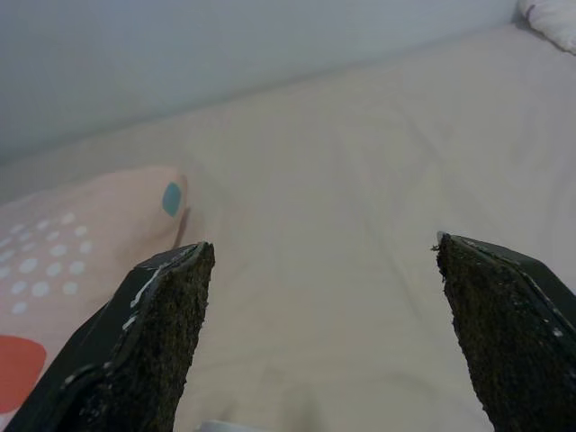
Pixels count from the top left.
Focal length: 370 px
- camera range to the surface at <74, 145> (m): 0.87
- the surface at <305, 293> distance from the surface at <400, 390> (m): 0.14
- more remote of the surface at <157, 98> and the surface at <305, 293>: surface at <157, 98>
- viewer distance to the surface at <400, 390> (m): 0.34
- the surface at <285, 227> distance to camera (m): 0.51
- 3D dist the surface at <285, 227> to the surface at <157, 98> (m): 0.54
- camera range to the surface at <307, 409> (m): 0.35
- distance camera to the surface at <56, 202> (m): 0.42
